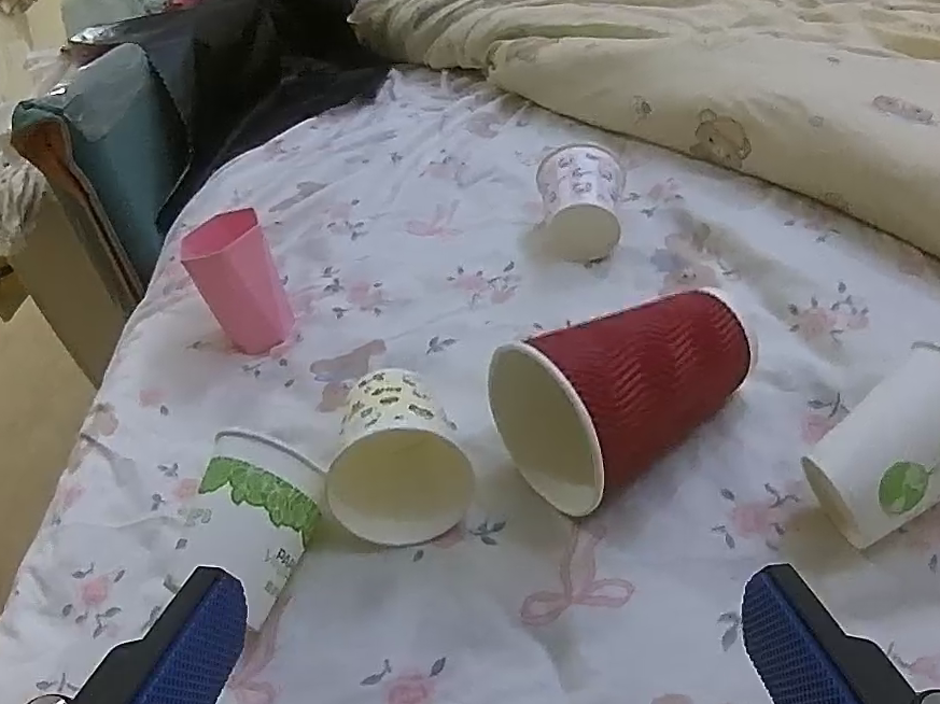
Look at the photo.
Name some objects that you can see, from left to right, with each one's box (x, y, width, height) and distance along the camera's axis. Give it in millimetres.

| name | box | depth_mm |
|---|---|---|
| pink plastic cup | [180, 208, 115, 146] | 418 |
| small white paper cup | [192, 430, 132, 201] | 290 |
| small white paper cup | [326, 369, 148, 177] | 306 |
| red paper cup | [488, 291, 266, 226] | 270 |
| small white paper cup | [536, 143, 87, 120] | 455 |

